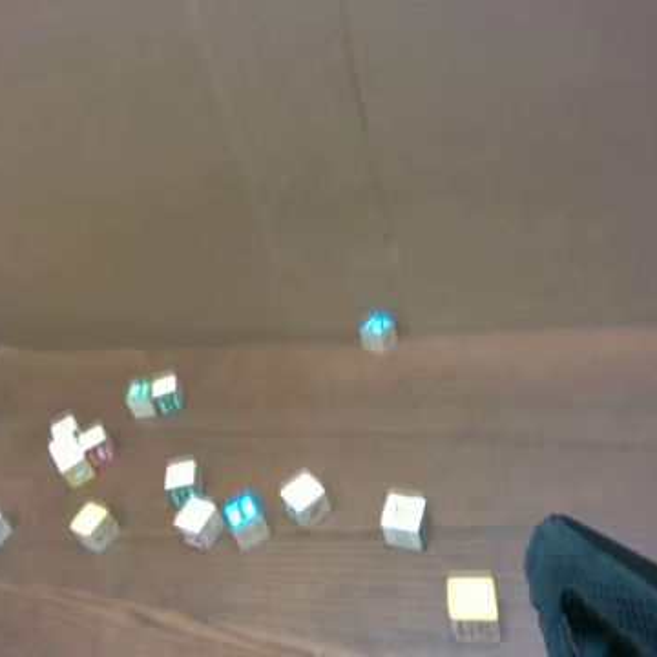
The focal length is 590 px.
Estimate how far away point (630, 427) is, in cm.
50.3
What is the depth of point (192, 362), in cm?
80.0
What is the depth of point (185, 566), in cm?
53.5
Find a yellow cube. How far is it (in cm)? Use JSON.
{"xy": [473, 608], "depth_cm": 39.5}
